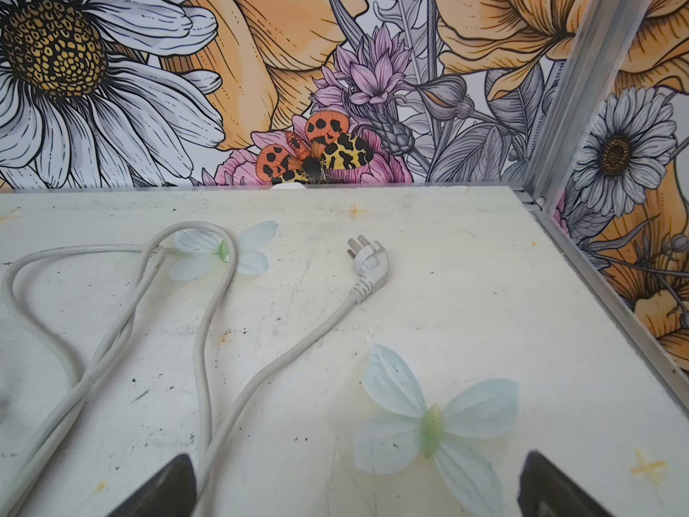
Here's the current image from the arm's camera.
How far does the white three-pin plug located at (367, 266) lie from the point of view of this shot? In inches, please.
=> Roughly 11.3 in
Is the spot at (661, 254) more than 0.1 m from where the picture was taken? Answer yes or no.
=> Yes
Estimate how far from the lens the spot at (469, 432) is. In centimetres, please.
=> Roughly 19.2 cm
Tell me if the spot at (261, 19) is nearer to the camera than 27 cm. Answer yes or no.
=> No
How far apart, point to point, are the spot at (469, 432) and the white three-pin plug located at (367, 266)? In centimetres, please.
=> Roughly 14.4 cm
